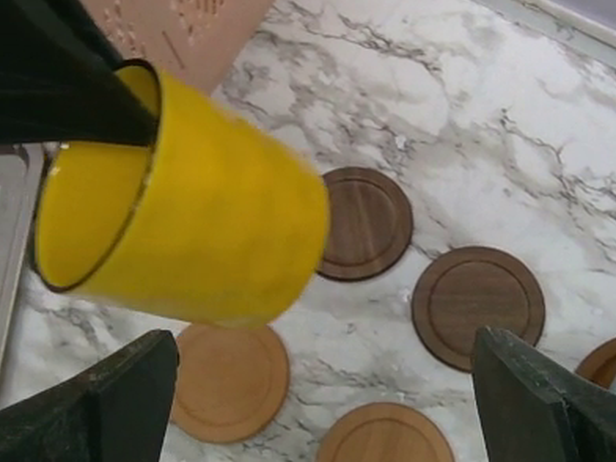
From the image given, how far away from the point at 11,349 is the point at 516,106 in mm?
422

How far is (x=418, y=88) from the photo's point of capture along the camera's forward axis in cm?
49.5

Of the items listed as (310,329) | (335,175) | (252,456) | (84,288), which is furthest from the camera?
(335,175)

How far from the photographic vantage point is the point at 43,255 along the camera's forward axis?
24.1cm

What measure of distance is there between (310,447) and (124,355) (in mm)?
306

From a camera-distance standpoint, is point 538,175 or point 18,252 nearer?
point 538,175

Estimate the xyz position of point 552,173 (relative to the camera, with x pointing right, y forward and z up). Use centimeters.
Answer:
(18.1, 44.9, 4.3)

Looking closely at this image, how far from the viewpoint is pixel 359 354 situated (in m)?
0.421

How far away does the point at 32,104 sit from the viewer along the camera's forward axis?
236 millimetres

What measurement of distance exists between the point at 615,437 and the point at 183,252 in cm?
15.7

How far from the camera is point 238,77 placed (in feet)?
1.726

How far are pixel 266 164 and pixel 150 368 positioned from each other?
121 mm

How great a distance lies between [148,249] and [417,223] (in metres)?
0.282

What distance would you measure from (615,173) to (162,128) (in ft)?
1.187

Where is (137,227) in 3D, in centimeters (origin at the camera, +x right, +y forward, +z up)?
(-5.3, 19.6, 0.1)

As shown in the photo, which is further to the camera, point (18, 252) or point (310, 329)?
point (18, 252)

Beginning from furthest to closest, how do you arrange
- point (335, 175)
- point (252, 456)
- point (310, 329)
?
point (335, 175), point (310, 329), point (252, 456)

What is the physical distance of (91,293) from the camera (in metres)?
0.209

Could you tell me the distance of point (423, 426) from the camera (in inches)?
15.31

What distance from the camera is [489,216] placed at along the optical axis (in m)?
0.444

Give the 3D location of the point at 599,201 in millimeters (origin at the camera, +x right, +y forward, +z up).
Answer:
(211, 434, 21)

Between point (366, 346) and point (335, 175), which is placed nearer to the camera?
point (366, 346)

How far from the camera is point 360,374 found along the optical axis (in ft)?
1.363
